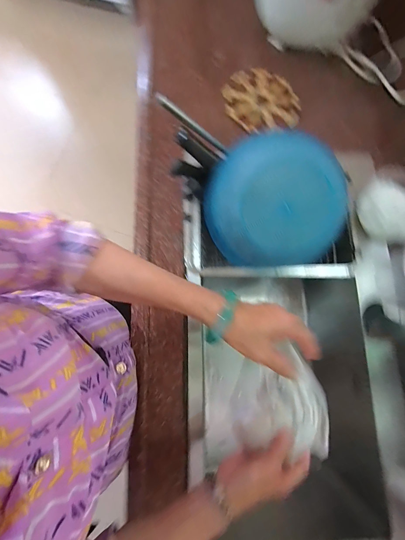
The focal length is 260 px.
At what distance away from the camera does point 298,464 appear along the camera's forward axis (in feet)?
1.145

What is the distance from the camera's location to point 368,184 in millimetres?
495

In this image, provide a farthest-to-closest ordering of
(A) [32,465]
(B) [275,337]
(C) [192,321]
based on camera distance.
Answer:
(C) [192,321] > (B) [275,337] > (A) [32,465]

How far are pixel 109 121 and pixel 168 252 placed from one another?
1893mm

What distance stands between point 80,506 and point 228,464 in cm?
21.3

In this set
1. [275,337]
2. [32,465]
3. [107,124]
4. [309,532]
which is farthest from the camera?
[107,124]

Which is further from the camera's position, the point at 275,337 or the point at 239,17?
the point at 239,17

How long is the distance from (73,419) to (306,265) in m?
0.427

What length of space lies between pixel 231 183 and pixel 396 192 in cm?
31.2

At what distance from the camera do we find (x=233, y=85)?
0.555 m

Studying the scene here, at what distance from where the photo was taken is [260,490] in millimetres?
316

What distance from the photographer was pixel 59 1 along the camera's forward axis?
144.5cm

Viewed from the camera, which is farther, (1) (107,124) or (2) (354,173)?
(1) (107,124)

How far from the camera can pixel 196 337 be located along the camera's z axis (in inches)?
24.04

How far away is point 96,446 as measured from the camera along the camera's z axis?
243 millimetres

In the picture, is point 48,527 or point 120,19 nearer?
point 48,527

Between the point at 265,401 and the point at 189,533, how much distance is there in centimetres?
17.2

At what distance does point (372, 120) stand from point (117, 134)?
6.302ft

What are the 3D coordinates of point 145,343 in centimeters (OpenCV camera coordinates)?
(-10.1, 12.8, 45.3)

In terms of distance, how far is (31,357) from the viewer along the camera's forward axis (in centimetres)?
19.5

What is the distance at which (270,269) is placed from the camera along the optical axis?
1.570 ft

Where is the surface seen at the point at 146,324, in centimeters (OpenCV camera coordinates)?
(-9.9, 9.8, 46.0)

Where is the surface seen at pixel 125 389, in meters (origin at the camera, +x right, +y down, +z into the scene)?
(-0.101, 0.157, 0.338)
